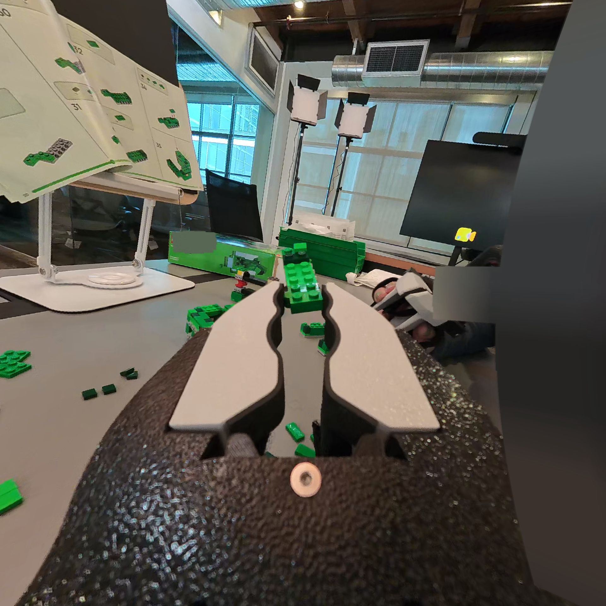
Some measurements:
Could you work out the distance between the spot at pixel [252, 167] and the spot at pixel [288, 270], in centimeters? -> Approximately 494.6 centimeters
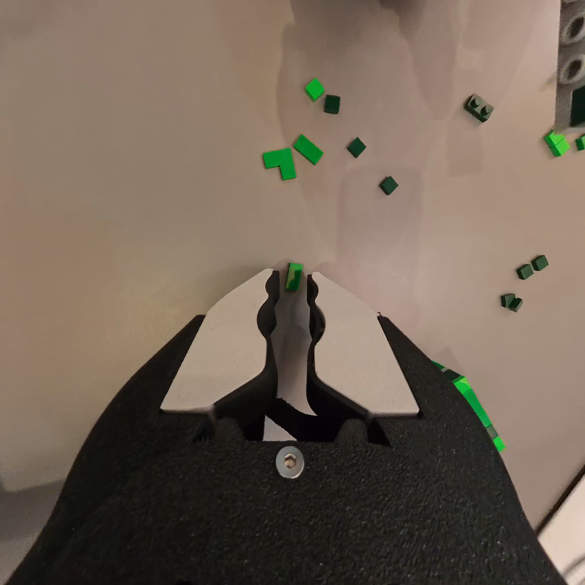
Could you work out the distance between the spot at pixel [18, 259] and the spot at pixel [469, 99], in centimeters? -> Approximately 27.3 centimeters
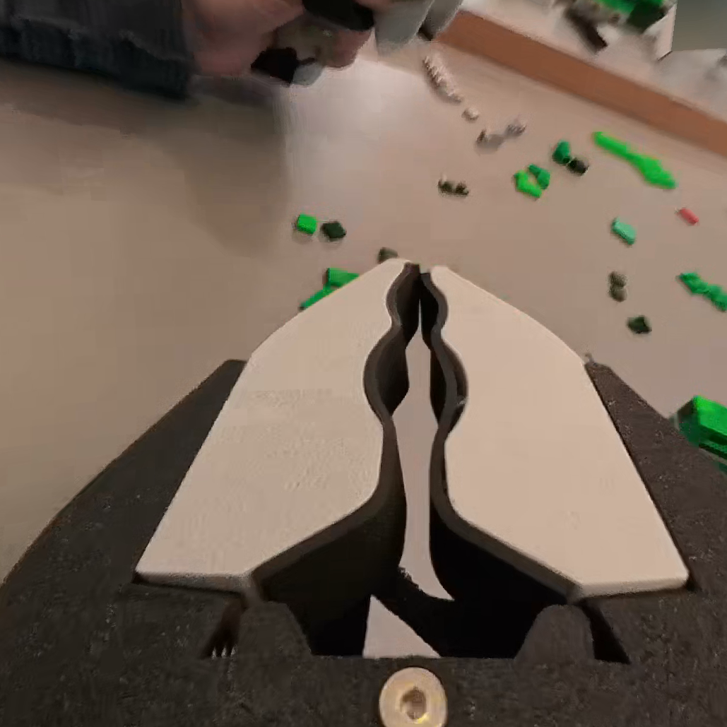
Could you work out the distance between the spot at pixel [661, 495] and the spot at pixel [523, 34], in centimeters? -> Approximately 43.8 centimeters
